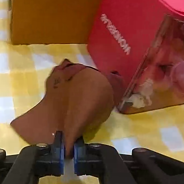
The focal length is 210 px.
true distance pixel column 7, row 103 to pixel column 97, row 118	8.6 centimetres.
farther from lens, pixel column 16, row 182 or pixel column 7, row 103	Pixel column 7, row 103.
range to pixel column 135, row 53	17.9 centimetres.
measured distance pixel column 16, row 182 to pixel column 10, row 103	12.6 centimetres.
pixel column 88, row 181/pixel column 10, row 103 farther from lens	Pixel column 10, row 103.
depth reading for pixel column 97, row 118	14.8 centimetres.
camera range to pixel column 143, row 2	15.9 centimetres.
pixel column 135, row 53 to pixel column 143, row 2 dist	4.5 centimetres.
